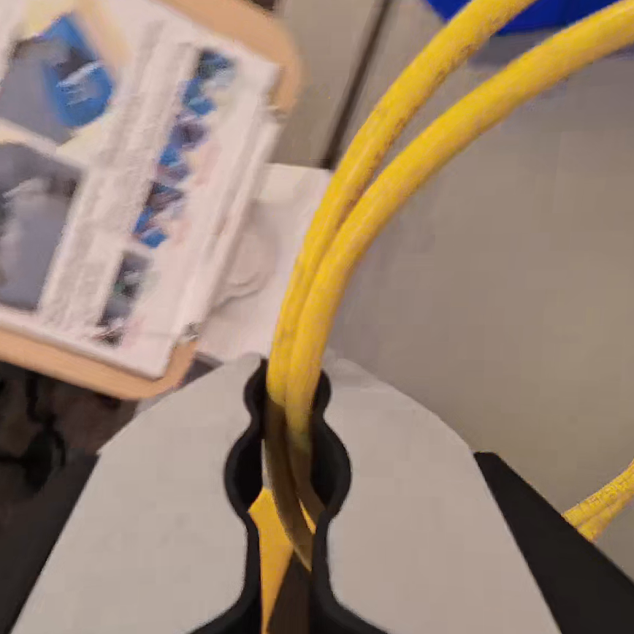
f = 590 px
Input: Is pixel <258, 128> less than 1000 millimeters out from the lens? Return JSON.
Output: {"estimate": true}
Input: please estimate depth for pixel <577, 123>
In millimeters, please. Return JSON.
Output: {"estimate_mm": 503}
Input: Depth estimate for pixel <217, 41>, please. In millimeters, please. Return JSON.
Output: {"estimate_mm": 519}
